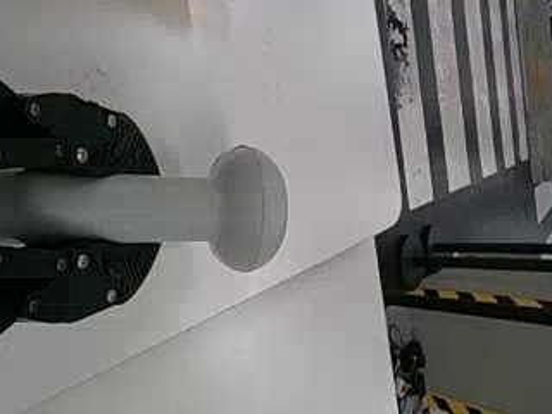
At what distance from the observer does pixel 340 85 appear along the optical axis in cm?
41.7

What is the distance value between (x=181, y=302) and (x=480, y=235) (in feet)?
11.920

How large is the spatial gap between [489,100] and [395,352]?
2.984 m

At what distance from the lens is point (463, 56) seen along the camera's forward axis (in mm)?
3260

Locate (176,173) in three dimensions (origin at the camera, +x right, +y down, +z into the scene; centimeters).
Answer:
(-7.0, -2.4, 26.3)

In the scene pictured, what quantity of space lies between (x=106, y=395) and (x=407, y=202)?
7.342ft

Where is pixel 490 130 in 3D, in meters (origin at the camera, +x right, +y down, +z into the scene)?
(2.177, -0.779, 3.778)

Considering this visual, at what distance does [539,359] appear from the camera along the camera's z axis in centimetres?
184.0

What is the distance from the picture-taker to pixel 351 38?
43.7 cm

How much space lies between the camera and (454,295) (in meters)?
2.058

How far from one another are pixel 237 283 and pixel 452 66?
3.341 metres

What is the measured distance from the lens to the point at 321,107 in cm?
39.0

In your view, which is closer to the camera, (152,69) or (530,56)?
(152,69)

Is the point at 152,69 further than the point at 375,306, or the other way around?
the point at 375,306

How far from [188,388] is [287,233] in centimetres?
15.2

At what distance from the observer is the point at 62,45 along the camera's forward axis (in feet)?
0.692

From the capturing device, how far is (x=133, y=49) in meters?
0.242

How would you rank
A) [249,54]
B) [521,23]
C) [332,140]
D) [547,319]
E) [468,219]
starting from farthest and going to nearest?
[521,23], [468,219], [547,319], [332,140], [249,54]

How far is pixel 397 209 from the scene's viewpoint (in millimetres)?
503

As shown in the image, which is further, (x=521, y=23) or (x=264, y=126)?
(x=521, y=23)

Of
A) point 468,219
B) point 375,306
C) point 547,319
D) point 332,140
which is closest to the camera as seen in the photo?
point 332,140

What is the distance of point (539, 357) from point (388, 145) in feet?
6.413

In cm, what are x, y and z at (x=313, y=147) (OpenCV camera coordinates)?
(3.7, -6.0, 37.6)
